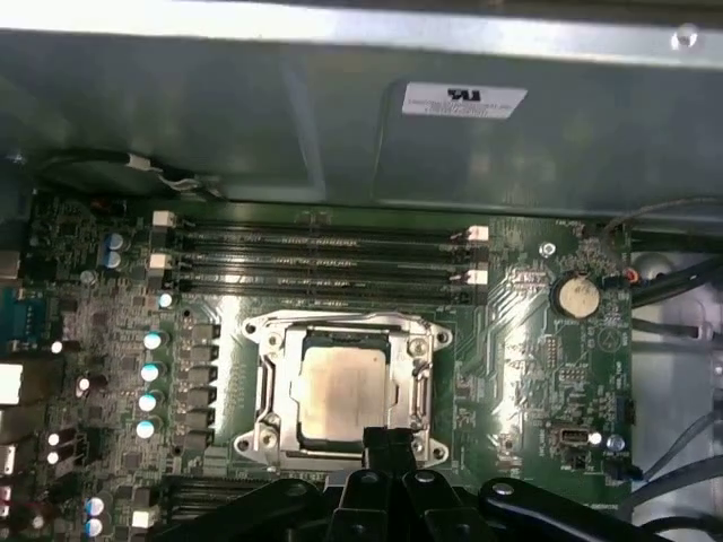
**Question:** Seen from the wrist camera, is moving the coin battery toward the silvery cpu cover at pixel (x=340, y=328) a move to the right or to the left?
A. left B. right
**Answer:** A

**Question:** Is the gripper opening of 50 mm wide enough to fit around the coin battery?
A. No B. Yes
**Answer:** B

